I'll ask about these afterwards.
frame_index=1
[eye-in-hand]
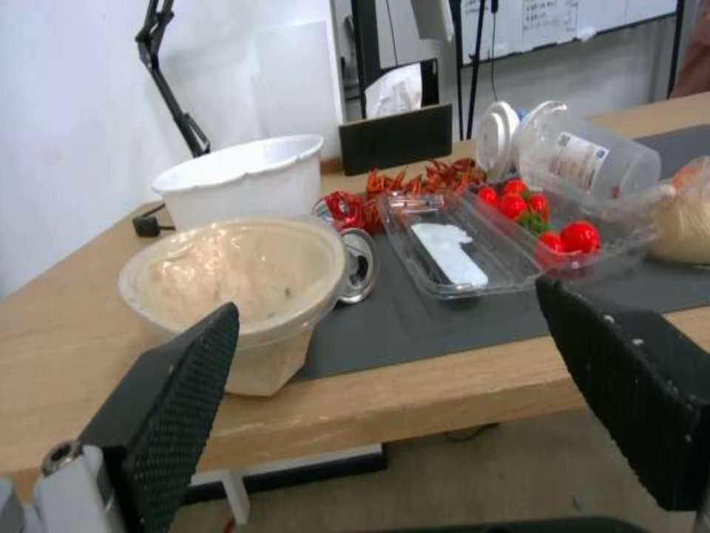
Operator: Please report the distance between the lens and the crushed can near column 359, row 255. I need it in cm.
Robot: roughly 31.8 centimetres
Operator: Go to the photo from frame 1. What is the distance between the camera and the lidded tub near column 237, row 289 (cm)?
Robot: roughly 32.1 centimetres
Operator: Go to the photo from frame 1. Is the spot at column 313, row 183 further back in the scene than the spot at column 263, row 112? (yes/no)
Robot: no
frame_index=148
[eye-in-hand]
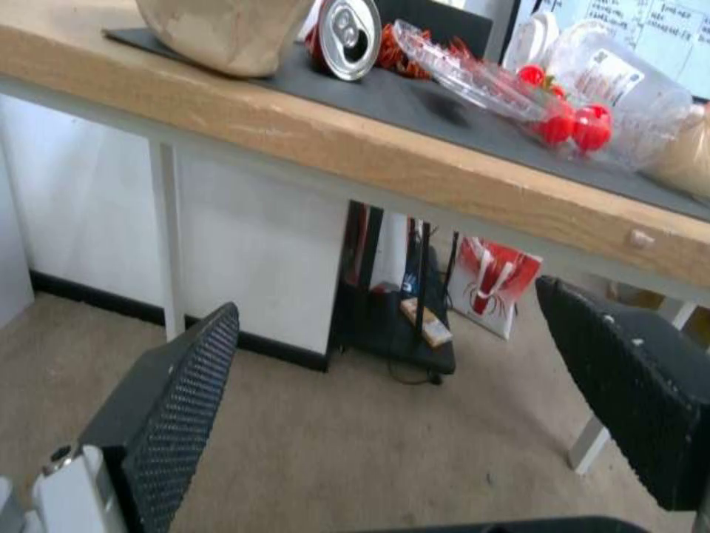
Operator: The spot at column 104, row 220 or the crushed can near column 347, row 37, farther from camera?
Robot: the spot at column 104, row 220
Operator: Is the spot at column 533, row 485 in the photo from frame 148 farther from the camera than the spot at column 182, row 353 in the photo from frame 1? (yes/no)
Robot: yes
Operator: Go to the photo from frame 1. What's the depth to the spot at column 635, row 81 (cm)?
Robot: roughly 270.6 centimetres
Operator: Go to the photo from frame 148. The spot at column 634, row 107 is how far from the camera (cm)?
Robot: roughly 32.5 centimetres
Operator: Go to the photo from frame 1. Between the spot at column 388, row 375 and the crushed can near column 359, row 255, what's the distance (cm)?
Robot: roughly 10.1 centimetres
